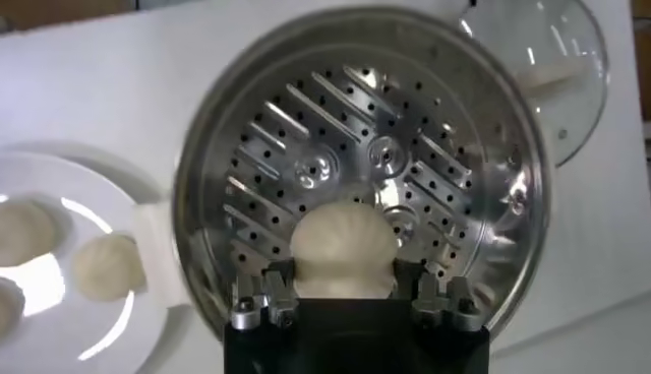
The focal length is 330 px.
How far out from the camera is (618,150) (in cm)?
52.6

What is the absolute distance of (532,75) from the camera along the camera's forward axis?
0.426 m

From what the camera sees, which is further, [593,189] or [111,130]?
[593,189]

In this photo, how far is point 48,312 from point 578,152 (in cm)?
74.4

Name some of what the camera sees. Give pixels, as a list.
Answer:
- perforated tray [305,123]

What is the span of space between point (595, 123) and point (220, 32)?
1.820ft

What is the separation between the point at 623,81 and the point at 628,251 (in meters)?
0.279

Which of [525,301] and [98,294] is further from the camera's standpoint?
[525,301]

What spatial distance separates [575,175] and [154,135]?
0.602 metres

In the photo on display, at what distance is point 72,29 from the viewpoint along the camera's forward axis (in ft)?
1.166

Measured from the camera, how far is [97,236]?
376 mm

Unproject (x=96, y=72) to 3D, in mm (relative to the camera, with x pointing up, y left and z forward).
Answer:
(128, 258, 364)

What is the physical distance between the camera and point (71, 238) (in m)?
0.375

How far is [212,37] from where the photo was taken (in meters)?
0.385

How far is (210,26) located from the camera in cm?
38.3

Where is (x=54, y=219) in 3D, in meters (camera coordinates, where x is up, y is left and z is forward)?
(-0.034, 0.309, 0.371)

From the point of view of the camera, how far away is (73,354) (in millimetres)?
382
